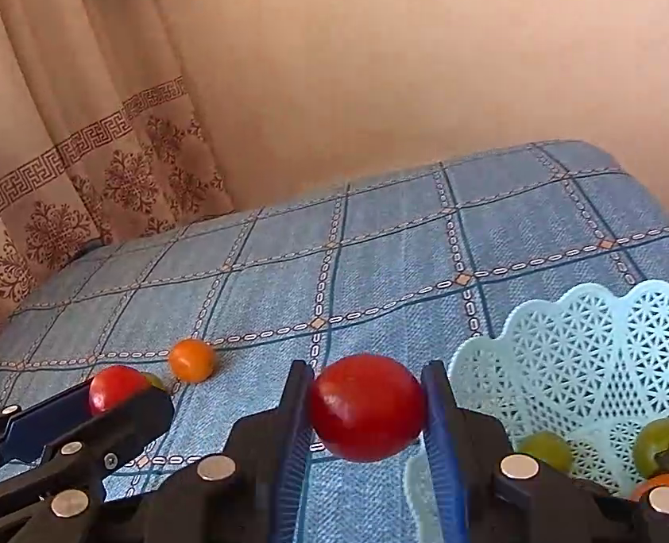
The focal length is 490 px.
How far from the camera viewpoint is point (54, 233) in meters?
0.770

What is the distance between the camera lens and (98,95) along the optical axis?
82.8 cm

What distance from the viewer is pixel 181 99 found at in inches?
45.80

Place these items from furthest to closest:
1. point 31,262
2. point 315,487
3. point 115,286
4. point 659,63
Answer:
point 659,63, point 31,262, point 115,286, point 315,487

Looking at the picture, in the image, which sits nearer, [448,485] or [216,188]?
[448,485]

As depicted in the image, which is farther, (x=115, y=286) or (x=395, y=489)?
(x=115, y=286)

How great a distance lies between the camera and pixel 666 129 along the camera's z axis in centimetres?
104.2

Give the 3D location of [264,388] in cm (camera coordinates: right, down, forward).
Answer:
(-5.4, 9.0, 36.8)

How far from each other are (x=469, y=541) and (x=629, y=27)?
1279mm

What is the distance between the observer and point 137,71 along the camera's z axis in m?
1.102

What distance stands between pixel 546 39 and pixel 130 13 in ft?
3.376

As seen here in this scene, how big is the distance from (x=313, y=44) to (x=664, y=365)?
109.1 cm

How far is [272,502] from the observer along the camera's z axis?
7.6cm

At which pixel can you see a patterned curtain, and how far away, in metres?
(52,179), 0.734 metres

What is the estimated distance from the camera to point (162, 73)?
1124 millimetres

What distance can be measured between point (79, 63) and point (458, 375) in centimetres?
89.9

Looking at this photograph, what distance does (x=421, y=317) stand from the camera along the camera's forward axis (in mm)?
372

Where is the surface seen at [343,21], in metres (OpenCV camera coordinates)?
(0.016, -0.597, 1.059)
